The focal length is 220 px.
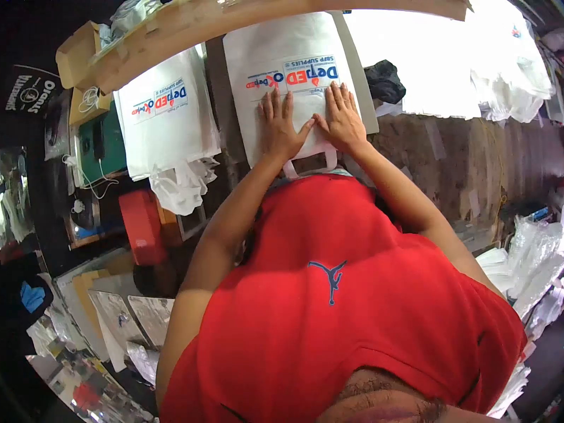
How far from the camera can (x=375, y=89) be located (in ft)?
1.72

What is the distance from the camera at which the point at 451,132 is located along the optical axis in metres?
1.20

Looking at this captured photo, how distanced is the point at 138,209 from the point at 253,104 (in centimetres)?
84.2

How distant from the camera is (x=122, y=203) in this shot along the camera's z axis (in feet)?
3.08

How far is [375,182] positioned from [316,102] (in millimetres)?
235

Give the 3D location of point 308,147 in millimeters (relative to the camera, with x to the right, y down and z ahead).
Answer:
(64, -158, 520)

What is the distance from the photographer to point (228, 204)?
0.40 metres

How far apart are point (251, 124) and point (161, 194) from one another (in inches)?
14.68

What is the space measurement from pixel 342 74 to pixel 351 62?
0.159 feet

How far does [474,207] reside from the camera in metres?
1.28

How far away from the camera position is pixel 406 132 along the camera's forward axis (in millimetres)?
1240

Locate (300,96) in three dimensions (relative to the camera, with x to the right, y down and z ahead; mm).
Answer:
(43, -274, 468)

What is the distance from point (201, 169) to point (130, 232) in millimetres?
665

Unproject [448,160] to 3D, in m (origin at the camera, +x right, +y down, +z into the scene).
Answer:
(1.250, -0.382, 1.261)

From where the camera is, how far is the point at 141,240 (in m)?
0.96

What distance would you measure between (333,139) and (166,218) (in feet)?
3.03

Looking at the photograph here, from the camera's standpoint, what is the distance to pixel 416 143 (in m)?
1.26

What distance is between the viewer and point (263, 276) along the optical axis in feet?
0.78
